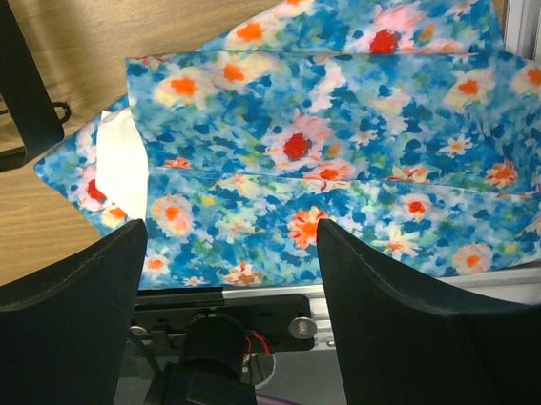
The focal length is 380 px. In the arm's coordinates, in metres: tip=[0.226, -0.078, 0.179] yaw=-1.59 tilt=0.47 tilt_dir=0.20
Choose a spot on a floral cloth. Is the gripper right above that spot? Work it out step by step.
Floral cloth: at (338, 128)
Spot straight below the gripper: (255, 129)
Gap right in the image ≈ 0.062 m
Gap up in the image ≈ -0.002 m
Image right, in the arm's axes = (cos(yaw), sin(yaw)) = (cos(-1.59), sin(-1.59)) = (-0.019, -1.000)
Image up, in the arm's axes = (-sin(yaw), cos(yaw)) = (1.000, -0.019)
Move = gap right × image right + gap up × image up = 0.062 × (-0.019, -1.000) + (-0.002) × (1.000, -0.019) = (-0.003, -0.062) m
Target = tip + move = (0.226, -0.078) + (-0.003, -0.062) = (0.223, -0.140) m
Length of the move = √((-0.003)² + (-0.062)²) = 0.062 m
Lined up (within 0.02 m)? 0.062 ≥ 0.02, so no
